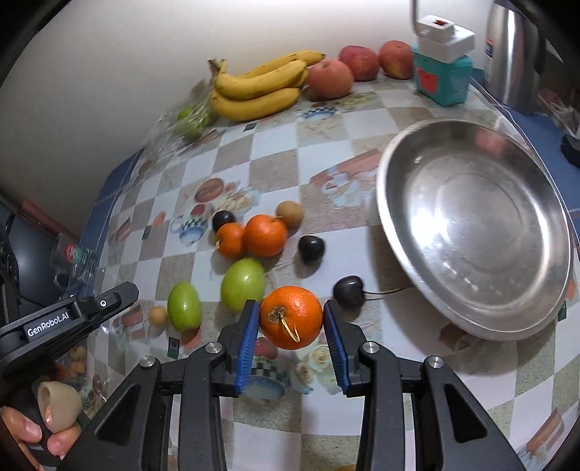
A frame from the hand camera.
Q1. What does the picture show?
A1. A black gripper holds a round orange item above a table with a checkered, patterned cover, with various fruits and a large metal bowl on it.

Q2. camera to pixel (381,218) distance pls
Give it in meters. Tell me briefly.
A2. Pixel (381,218) sits about 0.161 m away.

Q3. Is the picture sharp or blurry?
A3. Mostly sharp

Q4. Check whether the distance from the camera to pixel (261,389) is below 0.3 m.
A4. yes

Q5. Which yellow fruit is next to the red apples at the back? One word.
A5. Bananas

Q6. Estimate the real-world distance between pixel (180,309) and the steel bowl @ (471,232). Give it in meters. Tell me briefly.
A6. They're about 0.289 m apart.

